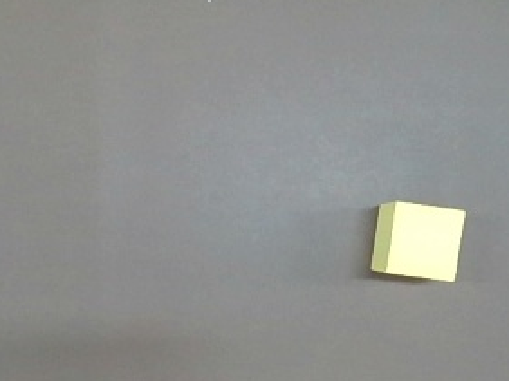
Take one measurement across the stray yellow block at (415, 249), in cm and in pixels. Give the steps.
Real size: about 6.3 cm
Edge pixels: (412, 278), (422, 204)
Apparent size = sqrt((422 - 412)^2 + (278 - 204)^2) = 75 px
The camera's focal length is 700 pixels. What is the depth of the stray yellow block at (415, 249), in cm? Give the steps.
Distance from the camera = focal length * real size / apparent size = 700 * 6.3 / 75 = 58.8 cm
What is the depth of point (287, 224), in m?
0.649
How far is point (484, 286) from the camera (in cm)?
65.6
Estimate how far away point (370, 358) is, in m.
0.660
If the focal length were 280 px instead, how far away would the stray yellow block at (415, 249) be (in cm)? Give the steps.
Distance from the camera = focal length * real size / apparent size = 280 * 6.3 / 75 = 23.5 cm
